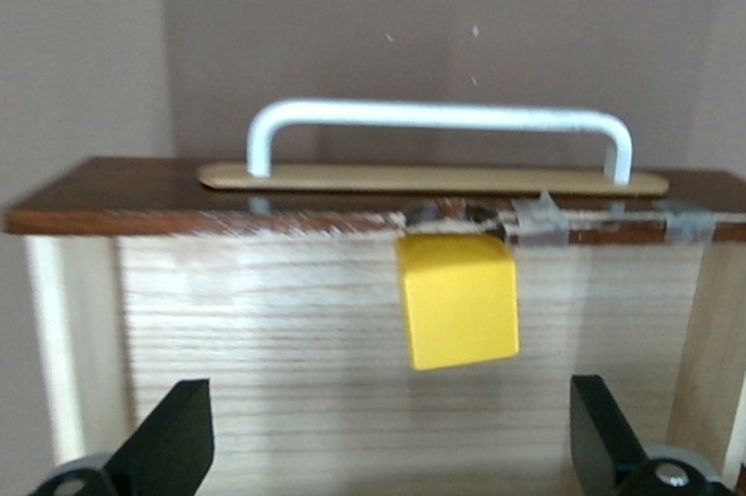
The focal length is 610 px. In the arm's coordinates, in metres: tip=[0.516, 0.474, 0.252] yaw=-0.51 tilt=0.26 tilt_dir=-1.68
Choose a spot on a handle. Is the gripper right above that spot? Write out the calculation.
Handle: pixel (283, 113)
Going straight down, the gripper lands at: (371, 127)
Offset right in the picture ≈ -0.037 m
Offset up in the picture ≈ 0.049 m
Picture right, in the arm's axes = (cos(yaw), sin(yaw)) = (cos(-0.51), sin(-0.51)) = (0.873, -0.488)
Picture up, in the arm's axes = (-sin(yaw), cos(yaw)) = (0.488, 0.873)
Move = offset right × picture right + offset up × picture up = -0.037 × (0.873, -0.488) + 0.049 × (0.488, 0.873) = (-0.008, 0.061) m
Goal = tip + move = (0.516, 0.474) + (-0.008, 0.061) = (0.508, 0.535) m
Length of the move = √((-0.008)² + 0.061²) = 0.062 m
Lined up (within 0.02 m)? 0.062 ≥ 0.02, so no
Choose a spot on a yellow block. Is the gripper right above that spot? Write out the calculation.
Yellow block: pixel (457, 278)
Going straight down, the gripper lands at: (371, 127)
Offset right in the picture ≈ 0.031 m
Offset up in the picture ≈ -0.018 m
Picture right, in the arm's axes = (cos(yaw), sin(yaw)) = (cos(-0.51), sin(-0.51)) = (0.873, -0.488)
Picture up, in the arm's axes = (-sin(yaw), cos(yaw)) = (0.488, 0.873)
Move = offset right × picture right + offset up × picture up = 0.031 × (0.873, -0.488) + (-0.018) × (0.488, 0.873) = (0.018, -0.031) m
Goal = tip + move = (0.516, 0.474) + (0.018, -0.031) = (0.534, 0.443) m
Length of the move = √(0.018² + (-0.031)²) = 0.036 m
Lined up (within 0.02 m)? 0.036 ≥ 0.02, so no
